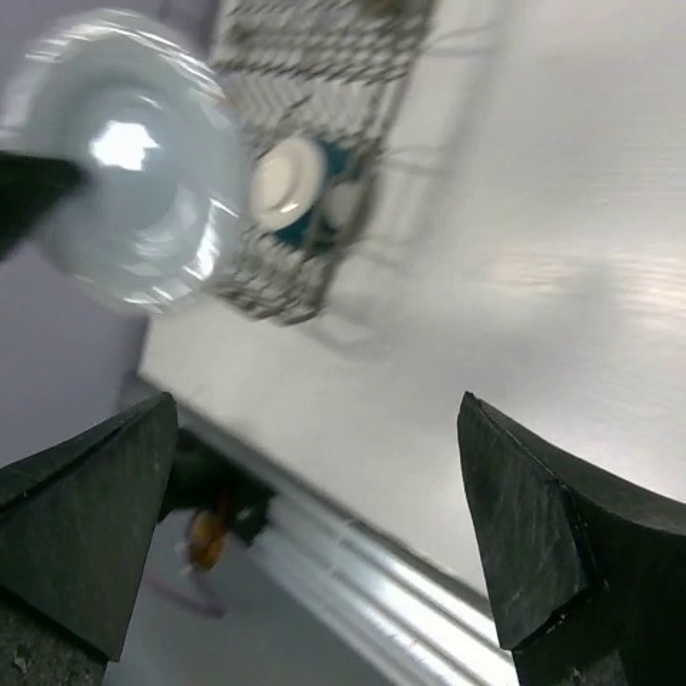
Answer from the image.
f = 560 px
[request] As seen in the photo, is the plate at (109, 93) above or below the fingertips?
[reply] The plate at (109, 93) appears above the fingertips in the photo.
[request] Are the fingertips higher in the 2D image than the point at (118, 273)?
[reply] No.
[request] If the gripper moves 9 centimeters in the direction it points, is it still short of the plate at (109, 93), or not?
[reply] Yes.
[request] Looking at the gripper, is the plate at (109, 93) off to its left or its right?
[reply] Pretty sure it's left.
